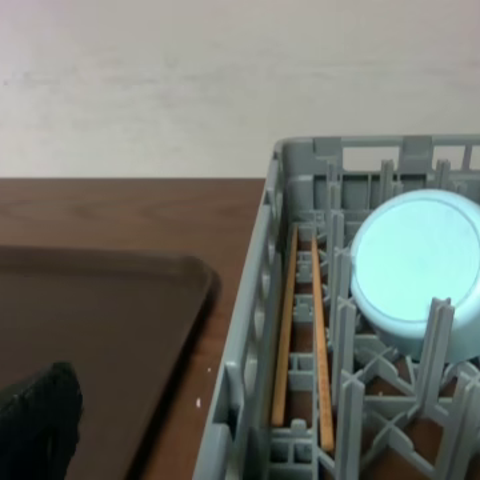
(1) how far till the fingertips are even with the small light blue bowl at (438, 248)
Solution: 16.8 cm
(2) What left-right shift would put the TCP in line with the brown serving tray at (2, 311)?
Solution: left: 25.4 cm
(3) What's the distance between the gripper's fingertips and the large grey plastic dishwasher rack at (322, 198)?
Solution: 40.3 cm
(4) Do we move right or left to line up with the small light blue bowl at (438, 248)?
Solution: right
(5) how much further does the gripper need to advance to be level with the brown serving tray
Solution: 24.9 cm
